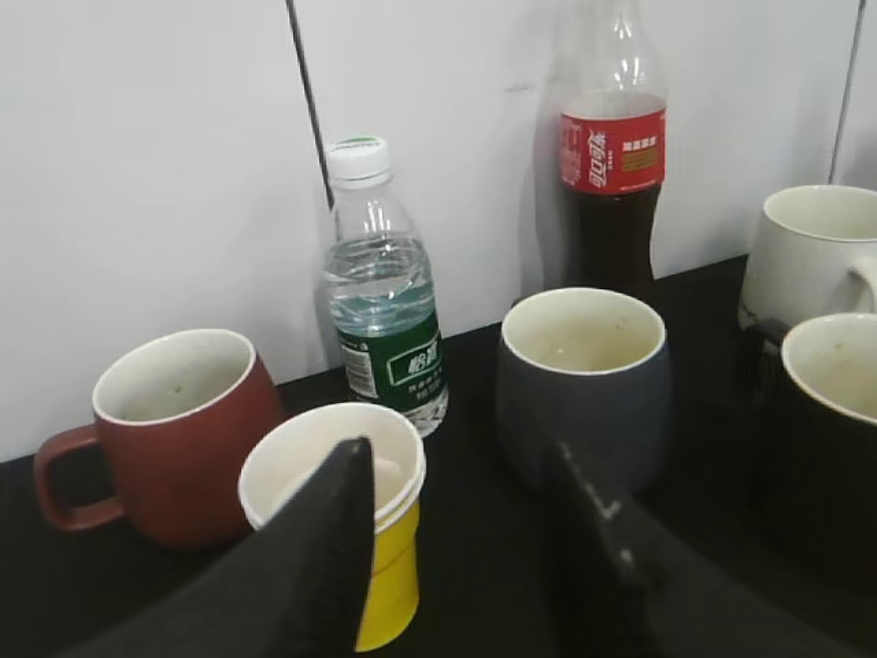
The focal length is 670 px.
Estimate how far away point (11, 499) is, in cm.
38.0
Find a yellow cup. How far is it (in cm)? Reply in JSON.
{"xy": [293, 451], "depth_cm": 27.5}
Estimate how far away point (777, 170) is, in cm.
52.5
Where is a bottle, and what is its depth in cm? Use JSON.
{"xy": [378, 274], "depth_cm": 33.8}
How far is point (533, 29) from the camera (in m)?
0.409
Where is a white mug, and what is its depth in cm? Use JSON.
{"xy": [811, 267], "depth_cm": 38.4}
